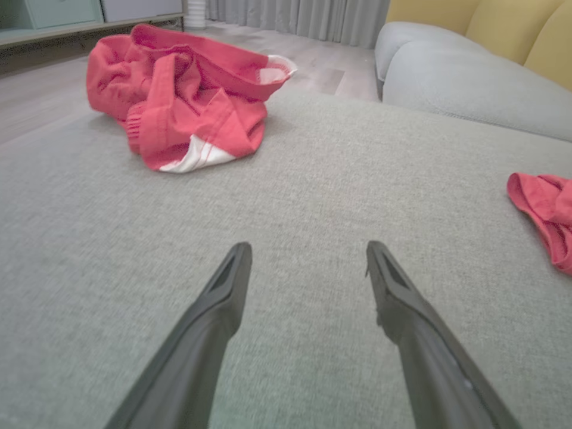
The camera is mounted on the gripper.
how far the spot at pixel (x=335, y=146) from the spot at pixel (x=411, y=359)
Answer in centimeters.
About 22.8 cm apart.
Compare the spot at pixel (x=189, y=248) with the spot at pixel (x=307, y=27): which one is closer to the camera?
The spot at pixel (x=189, y=248) is closest.
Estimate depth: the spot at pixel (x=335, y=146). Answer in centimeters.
Its depth is about 27.3 cm.
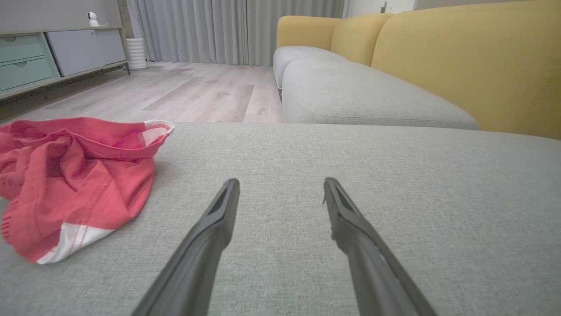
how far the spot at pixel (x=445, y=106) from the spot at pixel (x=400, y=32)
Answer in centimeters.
About 74.6 cm apart.
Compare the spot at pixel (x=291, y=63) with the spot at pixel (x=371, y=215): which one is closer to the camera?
The spot at pixel (x=371, y=215) is closest.
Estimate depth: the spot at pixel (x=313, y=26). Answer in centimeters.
Its depth is about 233.3 cm.
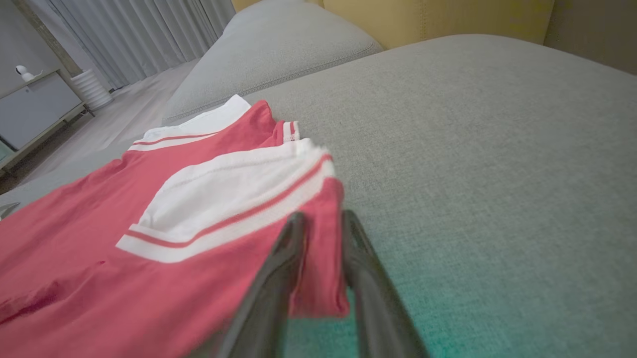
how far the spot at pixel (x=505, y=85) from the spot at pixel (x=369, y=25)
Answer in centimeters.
About 58.8 cm apart.
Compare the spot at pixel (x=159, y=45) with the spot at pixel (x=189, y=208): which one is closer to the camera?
The spot at pixel (x=189, y=208) is closest.
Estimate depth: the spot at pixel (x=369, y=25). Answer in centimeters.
Its depth is about 65.7 cm.
